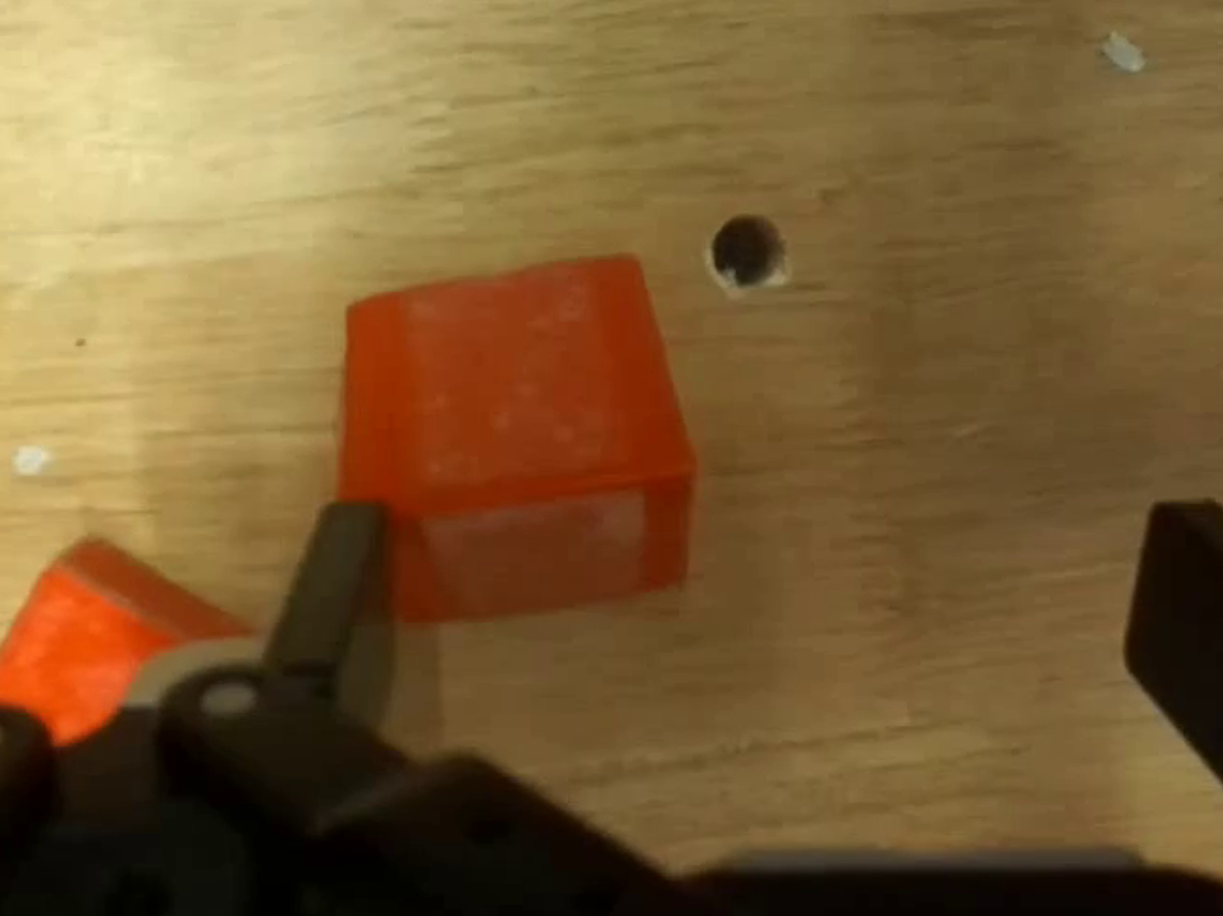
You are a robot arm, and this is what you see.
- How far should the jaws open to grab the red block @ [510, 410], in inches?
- around 1.6 in
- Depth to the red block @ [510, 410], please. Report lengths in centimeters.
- around 16.2 cm
